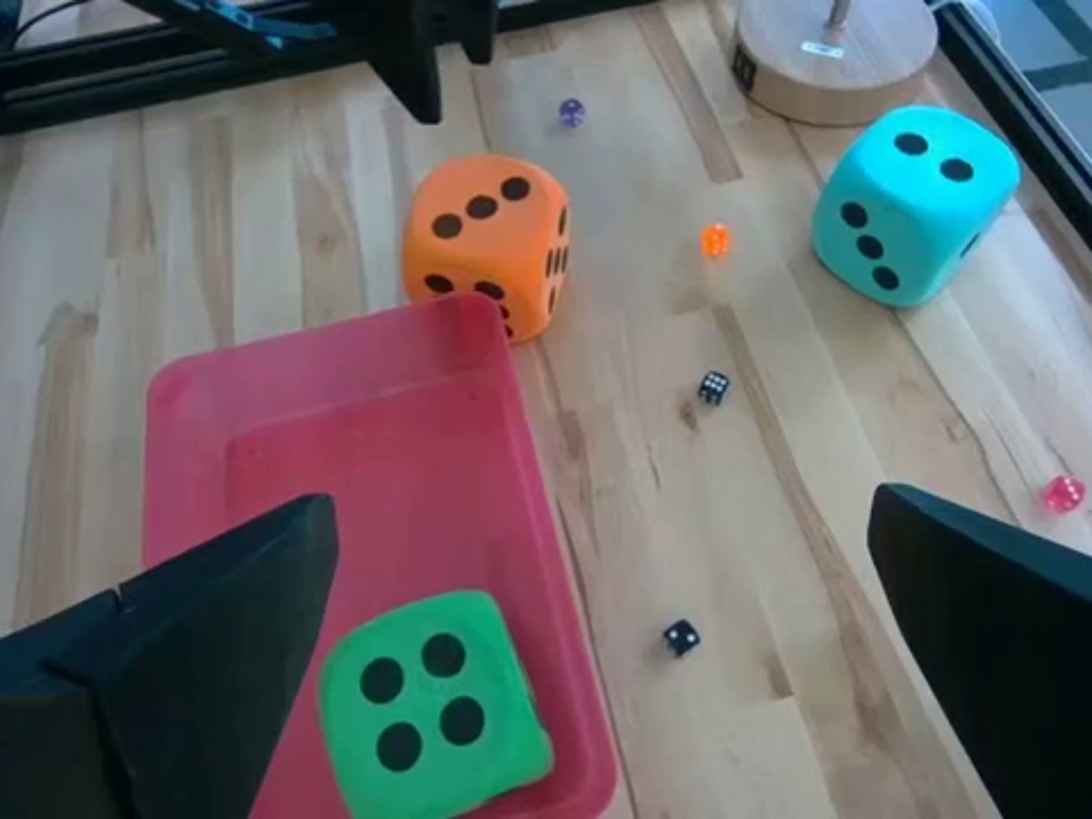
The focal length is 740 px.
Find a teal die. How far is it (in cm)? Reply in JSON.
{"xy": [927, 174], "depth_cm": 39.4}
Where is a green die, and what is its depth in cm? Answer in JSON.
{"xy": [435, 740], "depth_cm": 27.8}
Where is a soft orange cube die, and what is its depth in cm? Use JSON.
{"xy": [487, 235], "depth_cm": 39.4}
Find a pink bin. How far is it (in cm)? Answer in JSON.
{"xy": [360, 410], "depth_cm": 44.0}
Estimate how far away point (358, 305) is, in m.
0.475
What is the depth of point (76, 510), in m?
0.420
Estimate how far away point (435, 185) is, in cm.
41.2
